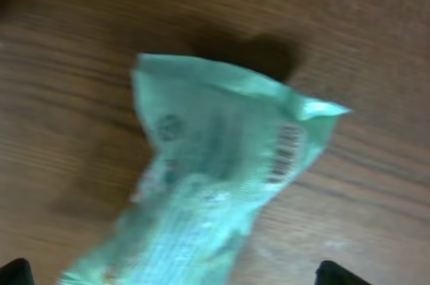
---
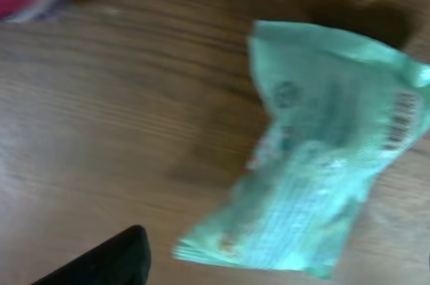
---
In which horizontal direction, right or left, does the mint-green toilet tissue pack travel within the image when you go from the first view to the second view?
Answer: right
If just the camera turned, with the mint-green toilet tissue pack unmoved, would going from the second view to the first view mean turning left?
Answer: no
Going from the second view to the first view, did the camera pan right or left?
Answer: right
